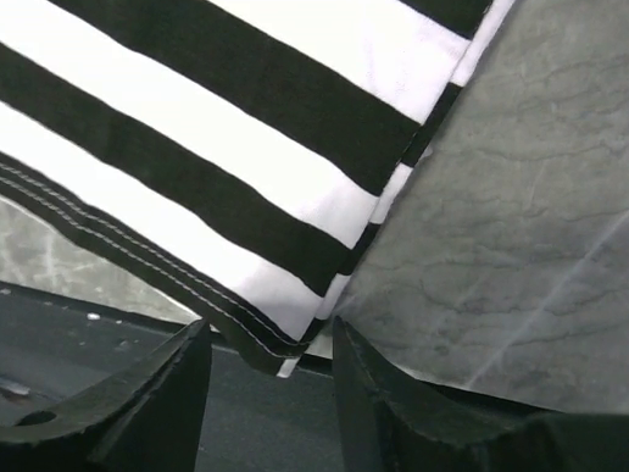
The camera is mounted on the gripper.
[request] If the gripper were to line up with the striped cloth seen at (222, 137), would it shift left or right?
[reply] Left.
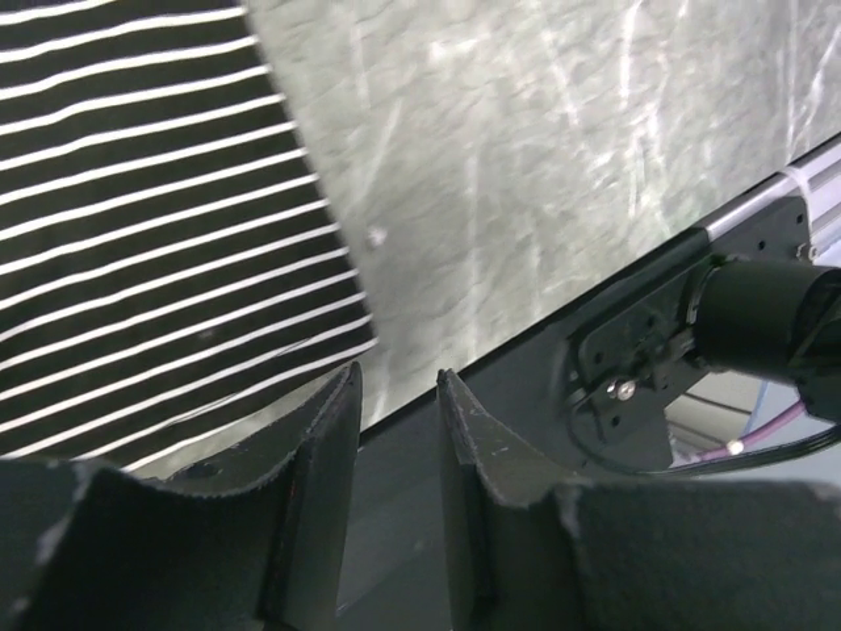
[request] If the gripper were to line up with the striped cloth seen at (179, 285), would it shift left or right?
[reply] Left.
